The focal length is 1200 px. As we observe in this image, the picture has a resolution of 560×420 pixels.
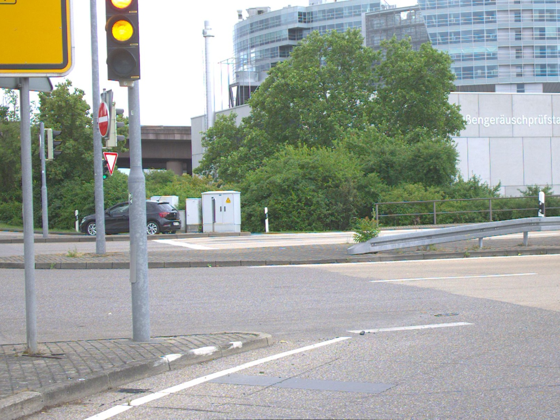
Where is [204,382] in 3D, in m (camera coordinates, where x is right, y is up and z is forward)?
(-0.59, -1.34, 9.35)

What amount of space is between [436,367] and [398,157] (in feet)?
143

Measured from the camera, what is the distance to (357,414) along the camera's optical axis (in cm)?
801

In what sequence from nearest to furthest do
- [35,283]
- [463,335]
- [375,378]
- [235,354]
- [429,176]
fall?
1. [375,378]
2. [235,354]
3. [463,335]
4. [35,283]
5. [429,176]

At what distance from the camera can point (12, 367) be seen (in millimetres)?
9617

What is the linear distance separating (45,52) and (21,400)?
11.6 feet

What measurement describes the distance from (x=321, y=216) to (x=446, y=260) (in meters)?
26.3

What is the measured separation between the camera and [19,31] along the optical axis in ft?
33.4

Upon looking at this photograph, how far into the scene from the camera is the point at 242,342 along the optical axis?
11395mm

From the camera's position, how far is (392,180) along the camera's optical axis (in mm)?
51867

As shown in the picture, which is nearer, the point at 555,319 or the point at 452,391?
the point at 452,391

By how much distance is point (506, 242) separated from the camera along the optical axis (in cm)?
2888

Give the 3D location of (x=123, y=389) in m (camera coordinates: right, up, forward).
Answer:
(-1.17, -1.32, 8.92)

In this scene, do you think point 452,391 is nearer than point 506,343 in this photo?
Yes

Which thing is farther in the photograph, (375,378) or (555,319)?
(555,319)

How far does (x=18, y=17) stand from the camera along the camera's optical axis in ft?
33.3

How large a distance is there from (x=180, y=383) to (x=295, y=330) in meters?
3.98

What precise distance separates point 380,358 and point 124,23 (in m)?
3.80

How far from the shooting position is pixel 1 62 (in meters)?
10.1

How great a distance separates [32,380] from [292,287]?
9832 millimetres

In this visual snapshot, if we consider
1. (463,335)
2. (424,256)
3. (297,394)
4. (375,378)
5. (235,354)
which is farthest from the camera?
(424,256)

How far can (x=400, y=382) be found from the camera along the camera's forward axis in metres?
9.44

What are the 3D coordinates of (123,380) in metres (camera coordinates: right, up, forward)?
(-1.17, -1.26, 8.95)
